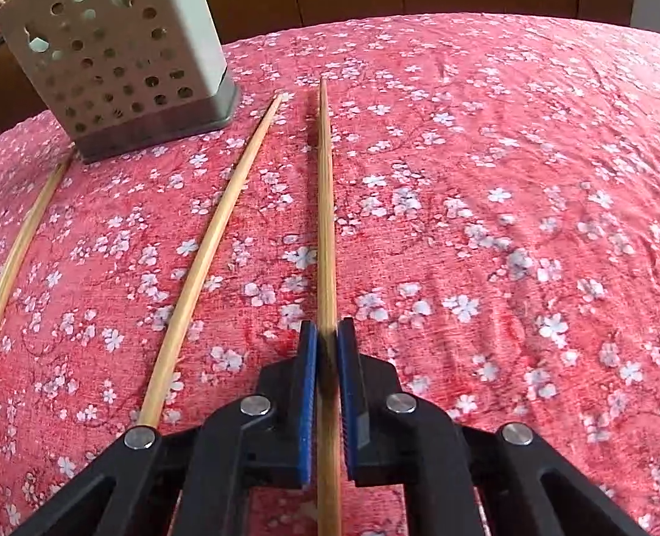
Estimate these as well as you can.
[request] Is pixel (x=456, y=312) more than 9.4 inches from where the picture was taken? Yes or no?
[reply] No.
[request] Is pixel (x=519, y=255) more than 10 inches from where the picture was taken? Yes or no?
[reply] No.
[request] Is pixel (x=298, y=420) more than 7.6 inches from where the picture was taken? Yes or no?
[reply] No.
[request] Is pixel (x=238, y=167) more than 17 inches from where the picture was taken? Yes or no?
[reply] No.
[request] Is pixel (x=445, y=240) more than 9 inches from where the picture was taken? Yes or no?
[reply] No.
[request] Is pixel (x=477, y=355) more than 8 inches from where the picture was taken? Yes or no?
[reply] No.
